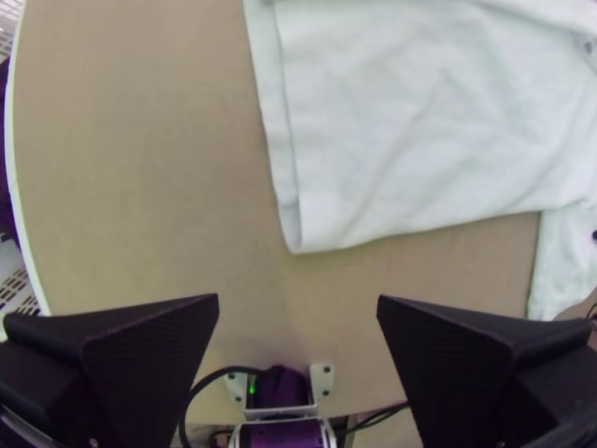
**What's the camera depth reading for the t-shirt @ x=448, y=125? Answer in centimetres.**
approximately 20.5 cm

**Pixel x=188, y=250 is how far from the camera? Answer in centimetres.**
approximately 22.4 cm

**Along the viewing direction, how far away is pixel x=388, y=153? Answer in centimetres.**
approximately 20.9 cm

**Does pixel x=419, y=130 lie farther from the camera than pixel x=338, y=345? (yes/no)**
no

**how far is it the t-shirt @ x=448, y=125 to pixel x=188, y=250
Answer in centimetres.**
approximately 24.1 cm

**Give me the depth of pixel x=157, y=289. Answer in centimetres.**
approximately 23.2 cm

